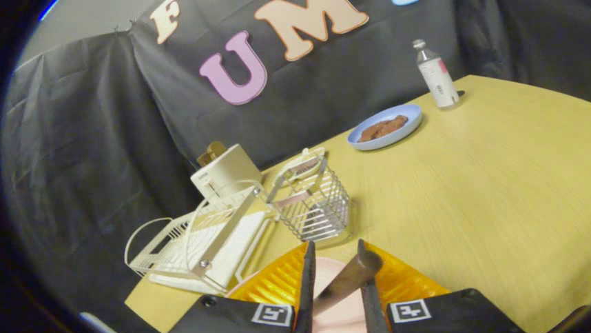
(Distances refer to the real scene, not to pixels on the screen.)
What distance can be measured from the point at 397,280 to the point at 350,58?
79.8 centimetres

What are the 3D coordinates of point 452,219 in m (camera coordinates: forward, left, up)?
(0.191, -0.162, -0.068)

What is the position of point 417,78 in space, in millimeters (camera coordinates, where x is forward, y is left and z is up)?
(630, -403, 344)

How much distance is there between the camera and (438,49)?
1.776 feet

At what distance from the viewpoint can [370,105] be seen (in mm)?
757

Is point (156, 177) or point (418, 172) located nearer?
point (418, 172)

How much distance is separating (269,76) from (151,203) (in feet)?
2.780

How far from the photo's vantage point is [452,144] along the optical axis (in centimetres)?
30.5

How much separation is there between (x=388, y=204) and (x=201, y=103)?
3.256 feet

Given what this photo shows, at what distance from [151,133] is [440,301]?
4.201 ft

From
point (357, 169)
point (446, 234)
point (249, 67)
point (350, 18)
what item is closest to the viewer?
point (446, 234)

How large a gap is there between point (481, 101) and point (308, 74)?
0.604m

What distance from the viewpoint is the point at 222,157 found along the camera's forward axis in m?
0.598

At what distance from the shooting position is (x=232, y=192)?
589 millimetres

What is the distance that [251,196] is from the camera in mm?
394

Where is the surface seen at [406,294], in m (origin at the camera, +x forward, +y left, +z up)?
(0.076, -0.045, -0.067)

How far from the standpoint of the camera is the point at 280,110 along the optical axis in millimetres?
884

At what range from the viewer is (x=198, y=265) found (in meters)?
0.237

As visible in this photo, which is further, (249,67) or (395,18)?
(249,67)

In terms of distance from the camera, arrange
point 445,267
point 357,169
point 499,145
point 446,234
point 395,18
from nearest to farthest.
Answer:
point 445,267 < point 446,234 < point 499,145 < point 357,169 < point 395,18

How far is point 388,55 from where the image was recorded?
0.638 m

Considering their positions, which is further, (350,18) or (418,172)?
(350,18)

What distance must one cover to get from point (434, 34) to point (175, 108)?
1.212 meters
